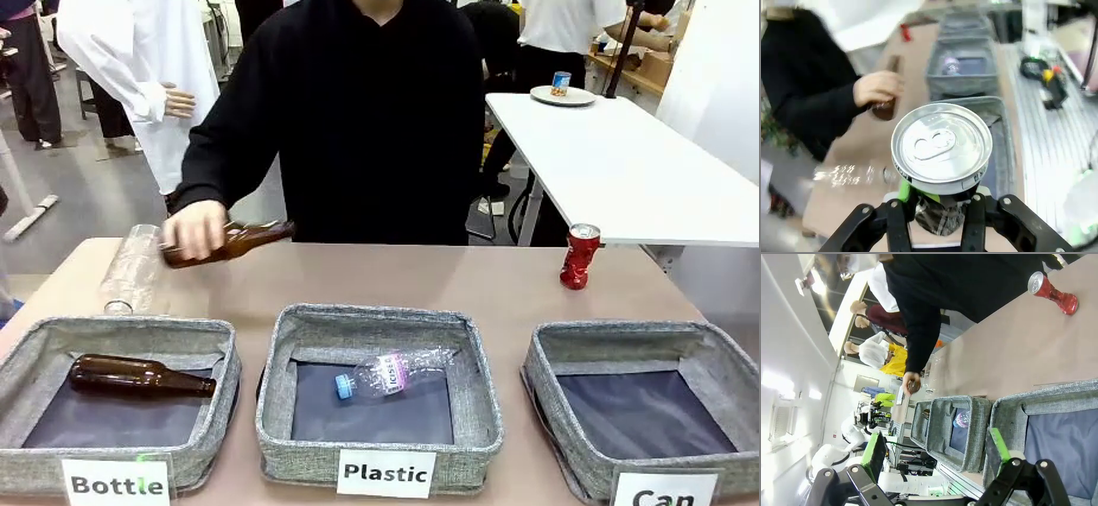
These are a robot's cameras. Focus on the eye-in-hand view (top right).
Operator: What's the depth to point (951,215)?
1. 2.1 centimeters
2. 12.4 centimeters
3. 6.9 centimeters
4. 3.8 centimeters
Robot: 2. 12.4 centimeters
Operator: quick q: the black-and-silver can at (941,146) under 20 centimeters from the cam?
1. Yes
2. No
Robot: 1. Yes
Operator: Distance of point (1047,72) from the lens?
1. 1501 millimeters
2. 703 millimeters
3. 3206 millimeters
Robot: 2. 703 millimeters
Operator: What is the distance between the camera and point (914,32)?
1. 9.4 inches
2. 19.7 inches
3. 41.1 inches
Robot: 3. 41.1 inches
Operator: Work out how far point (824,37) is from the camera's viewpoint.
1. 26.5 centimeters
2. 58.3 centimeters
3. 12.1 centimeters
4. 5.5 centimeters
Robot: 2. 58.3 centimeters
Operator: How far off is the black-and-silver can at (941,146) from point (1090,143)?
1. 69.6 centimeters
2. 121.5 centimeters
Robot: 1. 69.6 centimeters
